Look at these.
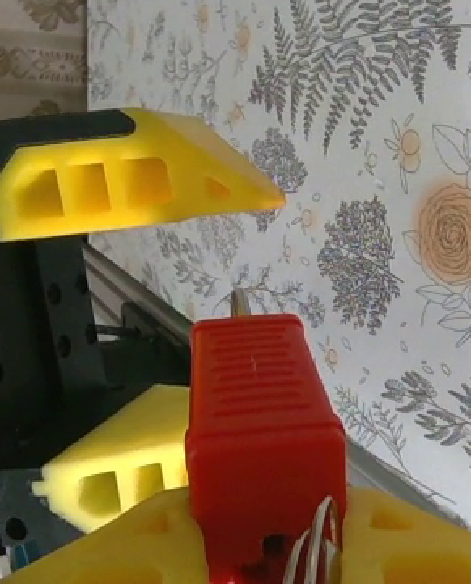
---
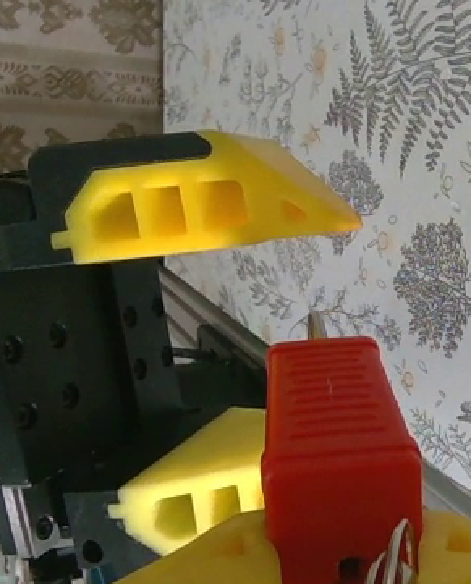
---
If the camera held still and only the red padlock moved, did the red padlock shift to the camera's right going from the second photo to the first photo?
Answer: No
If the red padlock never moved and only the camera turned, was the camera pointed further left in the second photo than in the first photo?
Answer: Yes
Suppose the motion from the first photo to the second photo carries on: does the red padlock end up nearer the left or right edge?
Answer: Right
